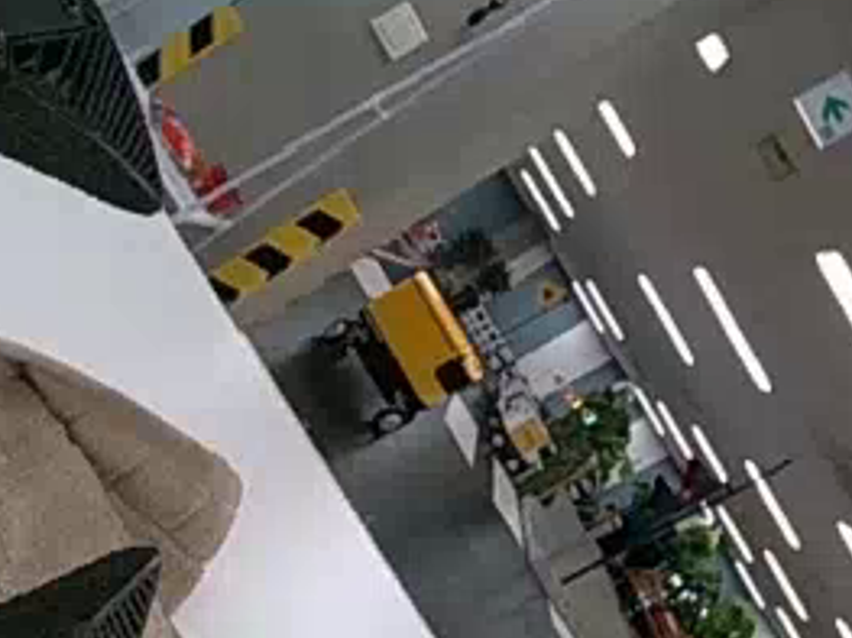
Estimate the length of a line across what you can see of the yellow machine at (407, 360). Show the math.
Actual span: about 72.0 cm
Edges: (372, 300), (434, 407)
Span in the image = sqrt((434 - 372)^2 + (407 - 300)^2) = 124 px
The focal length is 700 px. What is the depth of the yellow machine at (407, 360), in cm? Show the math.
Depth = focal length * actual span / span in the image = 700 * 72.0 / 124 = 406.5 cm
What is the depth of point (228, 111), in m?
2.02
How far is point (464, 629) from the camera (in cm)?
376.7
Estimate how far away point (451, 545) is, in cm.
449.8
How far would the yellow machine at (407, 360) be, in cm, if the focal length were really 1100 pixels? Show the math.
Depth = focal length * actual span / span in the image = 1100 * 72.0 / 124 = 638.7 cm
